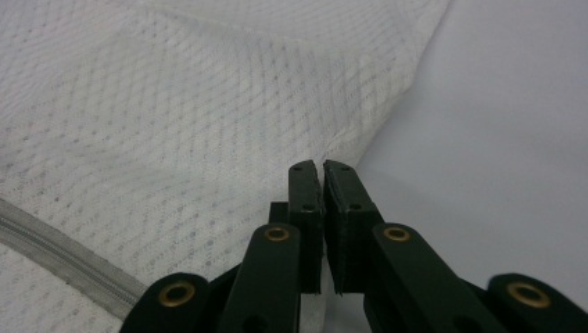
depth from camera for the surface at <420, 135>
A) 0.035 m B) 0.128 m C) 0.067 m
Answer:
B
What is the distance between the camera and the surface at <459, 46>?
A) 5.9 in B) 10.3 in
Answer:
A
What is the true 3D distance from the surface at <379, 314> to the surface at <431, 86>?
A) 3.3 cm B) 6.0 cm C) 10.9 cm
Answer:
C
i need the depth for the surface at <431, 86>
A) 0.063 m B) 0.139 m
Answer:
B
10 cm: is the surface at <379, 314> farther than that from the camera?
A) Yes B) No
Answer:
B
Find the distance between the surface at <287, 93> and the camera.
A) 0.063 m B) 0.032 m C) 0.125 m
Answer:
C
